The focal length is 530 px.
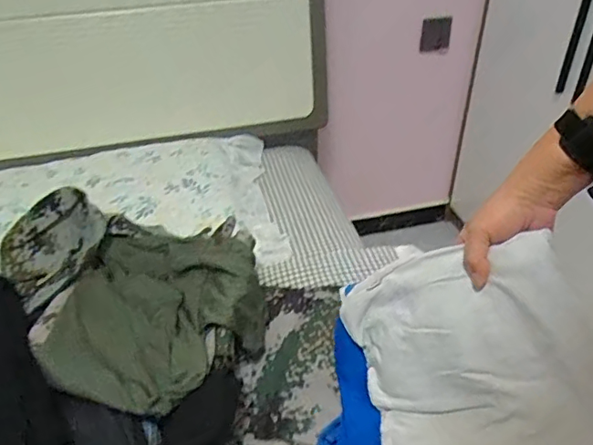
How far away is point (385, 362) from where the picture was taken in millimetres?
597

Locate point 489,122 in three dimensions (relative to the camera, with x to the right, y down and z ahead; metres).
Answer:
(0.632, -0.327, 1.742)

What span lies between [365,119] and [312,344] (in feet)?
2.90

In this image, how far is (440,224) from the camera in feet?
6.09

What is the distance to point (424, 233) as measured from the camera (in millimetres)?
1835

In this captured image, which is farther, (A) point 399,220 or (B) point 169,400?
(A) point 399,220

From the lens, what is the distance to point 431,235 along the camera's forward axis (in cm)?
185.0

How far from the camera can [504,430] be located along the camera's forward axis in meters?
0.53

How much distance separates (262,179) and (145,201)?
283 mm

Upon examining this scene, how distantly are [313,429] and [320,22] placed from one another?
0.96 m

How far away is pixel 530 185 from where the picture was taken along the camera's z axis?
0.51m

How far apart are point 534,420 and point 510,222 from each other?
0.638ft

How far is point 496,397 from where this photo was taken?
53.5cm

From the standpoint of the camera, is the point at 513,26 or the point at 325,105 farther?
the point at 513,26

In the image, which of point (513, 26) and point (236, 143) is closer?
point (236, 143)

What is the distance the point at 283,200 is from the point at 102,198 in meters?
0.39

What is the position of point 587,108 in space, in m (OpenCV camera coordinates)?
(0.265, -0.104, 0.486)

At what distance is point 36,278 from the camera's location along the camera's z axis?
88.2cm

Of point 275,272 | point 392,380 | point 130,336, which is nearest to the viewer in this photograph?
point 392,380

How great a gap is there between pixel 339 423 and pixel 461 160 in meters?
1.30

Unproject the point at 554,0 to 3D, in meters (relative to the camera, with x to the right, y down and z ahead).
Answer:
(0.718, -0.619, 1.481)

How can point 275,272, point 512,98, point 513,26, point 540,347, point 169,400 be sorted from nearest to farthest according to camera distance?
point 540,347, point 169,400, point 275,272, point 513,26, point 512,98

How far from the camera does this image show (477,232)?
53.2 centimetres
